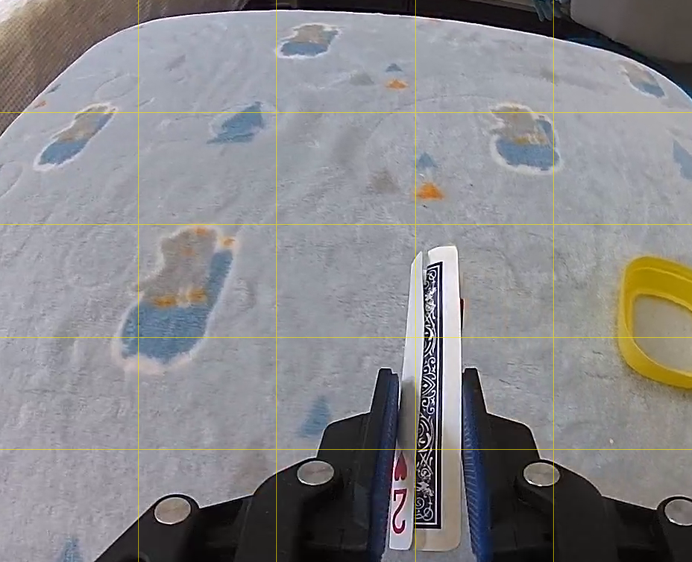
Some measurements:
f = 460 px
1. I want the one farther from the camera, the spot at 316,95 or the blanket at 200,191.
The spot at 316,95.
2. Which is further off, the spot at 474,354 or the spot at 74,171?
The spot at 74,171.
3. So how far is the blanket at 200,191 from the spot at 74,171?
~11.5 centimetres.
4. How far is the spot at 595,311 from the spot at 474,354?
~7.0 centimetres.
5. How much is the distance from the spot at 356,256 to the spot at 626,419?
~15.0 centimetres.
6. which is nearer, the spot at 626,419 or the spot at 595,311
The spot at 626,419.
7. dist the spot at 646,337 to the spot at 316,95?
~27.6 centimetres.
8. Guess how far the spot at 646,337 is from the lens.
~19.1 centimetres.
